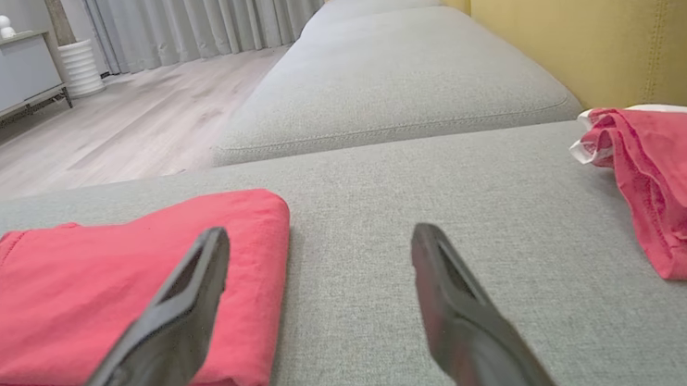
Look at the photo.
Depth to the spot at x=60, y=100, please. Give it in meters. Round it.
About 3.06 meters from the camera.
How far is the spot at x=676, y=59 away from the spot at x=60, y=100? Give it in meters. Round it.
About 3.49 meters apart.
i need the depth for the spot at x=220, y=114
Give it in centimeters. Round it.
The depth is 208 centimeters.
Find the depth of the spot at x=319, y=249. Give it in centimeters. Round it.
The depth is 30 centimeters.
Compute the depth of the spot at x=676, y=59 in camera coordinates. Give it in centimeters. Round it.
The camera is 53 centimeters from the spot at x=676, y=59.
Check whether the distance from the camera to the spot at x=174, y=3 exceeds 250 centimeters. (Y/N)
Y
